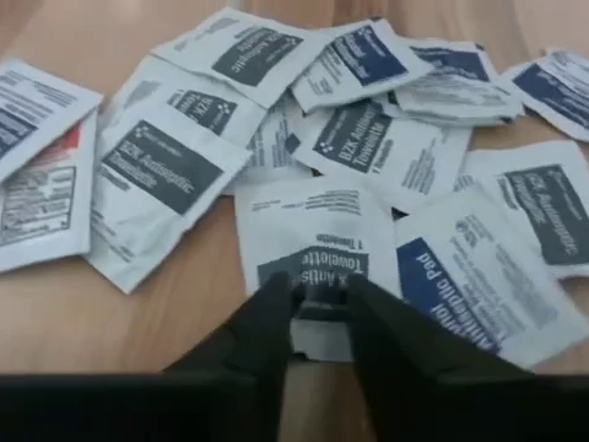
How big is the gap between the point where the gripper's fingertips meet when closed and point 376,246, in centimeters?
2.1

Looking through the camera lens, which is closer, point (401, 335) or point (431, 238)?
point (401, 335)

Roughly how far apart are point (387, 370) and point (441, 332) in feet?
0.04

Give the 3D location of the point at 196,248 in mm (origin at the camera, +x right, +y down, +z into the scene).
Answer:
(-30, 8, 121)

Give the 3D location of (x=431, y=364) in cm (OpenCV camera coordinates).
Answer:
(2.1, 2.2, 6.2)

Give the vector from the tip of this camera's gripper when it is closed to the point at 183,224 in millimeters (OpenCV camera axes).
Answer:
(-40, -18, 9)

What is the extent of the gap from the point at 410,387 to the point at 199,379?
4.4 cm

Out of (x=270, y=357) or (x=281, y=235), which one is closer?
(x=270, y=357)

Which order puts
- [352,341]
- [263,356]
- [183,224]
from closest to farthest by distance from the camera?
[263,356] → [352,341] → [183,224]

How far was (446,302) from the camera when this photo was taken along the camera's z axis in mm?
111

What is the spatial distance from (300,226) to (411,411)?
0.200ft

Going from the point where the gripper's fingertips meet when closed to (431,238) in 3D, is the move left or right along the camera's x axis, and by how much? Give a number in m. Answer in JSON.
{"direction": "right", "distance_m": 0.034}

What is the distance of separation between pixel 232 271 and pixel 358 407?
50 mm

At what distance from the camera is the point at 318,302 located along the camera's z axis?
0.348 feet

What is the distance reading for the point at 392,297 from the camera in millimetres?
90

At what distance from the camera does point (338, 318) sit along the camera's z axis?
4.18 inches

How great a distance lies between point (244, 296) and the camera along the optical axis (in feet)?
0.38

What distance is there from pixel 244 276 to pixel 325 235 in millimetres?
26

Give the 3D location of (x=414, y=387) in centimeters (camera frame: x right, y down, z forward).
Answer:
(1.9, 2.7, 6.5)

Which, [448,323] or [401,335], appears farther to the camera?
[448,323]

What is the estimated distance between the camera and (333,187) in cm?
12.2

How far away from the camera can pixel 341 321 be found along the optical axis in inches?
4.19

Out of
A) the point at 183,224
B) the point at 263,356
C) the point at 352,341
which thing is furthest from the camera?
the point at 183,224

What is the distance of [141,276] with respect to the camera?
113 millimetres

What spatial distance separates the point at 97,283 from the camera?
11.4 centimetres
